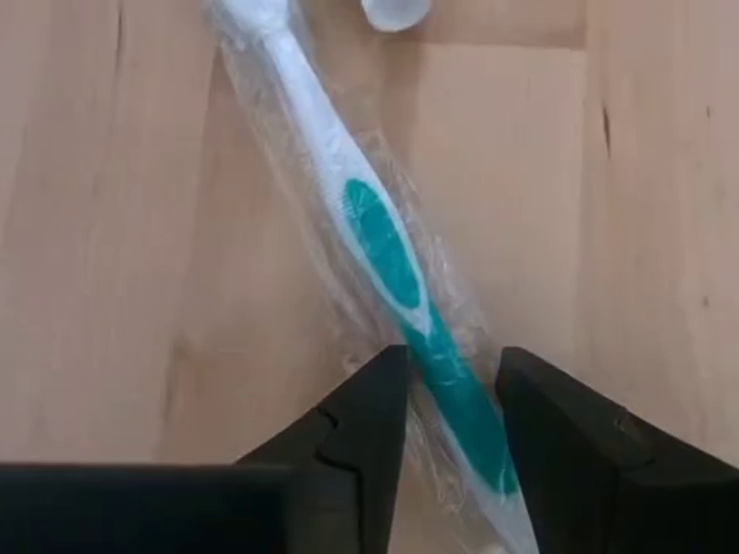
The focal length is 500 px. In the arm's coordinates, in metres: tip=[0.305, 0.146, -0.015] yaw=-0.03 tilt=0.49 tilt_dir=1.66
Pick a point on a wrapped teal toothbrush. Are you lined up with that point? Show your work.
Wrapped teal toothbrush: pixel (393, 277)
Going straight down, the gripper lands at: (467, 364)
Offset right in the picture: about -0.016 m
Offset up in the picture: about 0.018 m
Picture right, in the arm's axes = (cos(yaw), sin(yaw)) = (cos(-0.03), sin(-0.03)) = (1.000, -0.030)
Picture up, in the arm's axes = (-sin(yaw), cos(yaw)) = (0.030, 1.000)
Move = offset right * picture right + offset up * picture up = -0.016 * (1.000, -0.030) + 0.018 * (0.030, 1.000) = (-0.015, 0.018) m
New position = tip + move = (0.305, 0.146) + (-0.015, 0.018) = (0.290, 0.164) m
Length of the move = sqrt((-0.015)^2 + 0.018^2) = 0.023 m
Lined up (within 0.02 m)? 0.023 >= 0.02, so no
